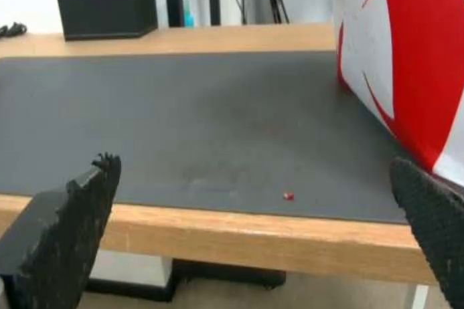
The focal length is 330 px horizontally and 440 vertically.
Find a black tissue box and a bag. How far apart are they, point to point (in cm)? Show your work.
Black tissue box: at (96, 10), depth ≈ 77.4 cm
Bag: at (442, 13), depth ≈ 19.6 cm
Offset in the image plane ≈ 49.5 cm
Depth offset = 77.4 − 19.6 = 57.8 cm
Total distance = √(offset in the image plane² + depth offset²) = √(49.5² + 57.8²) = 76.1 cm
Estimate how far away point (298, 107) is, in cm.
39.4
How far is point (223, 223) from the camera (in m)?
0.25
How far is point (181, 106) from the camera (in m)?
0.42
